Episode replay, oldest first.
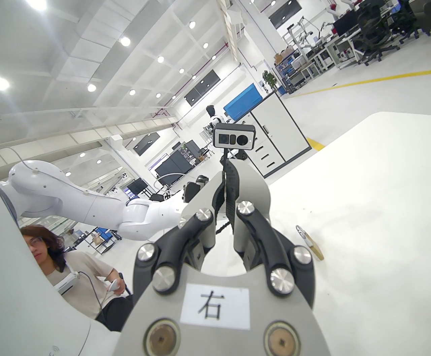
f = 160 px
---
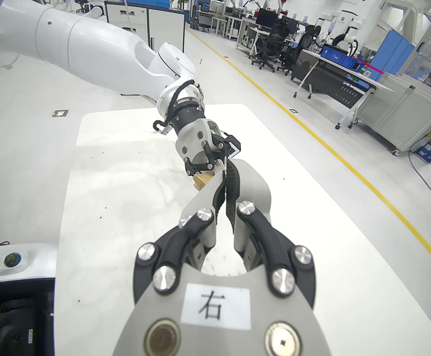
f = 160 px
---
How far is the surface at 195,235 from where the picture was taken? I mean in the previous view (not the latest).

Estimated at 0.08 meters.

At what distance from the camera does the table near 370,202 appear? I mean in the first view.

Close to 0.28 meters.

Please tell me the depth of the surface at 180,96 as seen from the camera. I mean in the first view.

Looks like 6.39 meters.

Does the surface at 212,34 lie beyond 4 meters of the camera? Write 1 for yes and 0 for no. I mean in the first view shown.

1

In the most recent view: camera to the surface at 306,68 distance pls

I'd estimate 3.31 meters.

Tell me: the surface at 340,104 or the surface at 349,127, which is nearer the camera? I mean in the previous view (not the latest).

the surface at 349,127

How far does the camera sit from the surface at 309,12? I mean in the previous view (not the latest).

I'd estimate 4.90 meters.

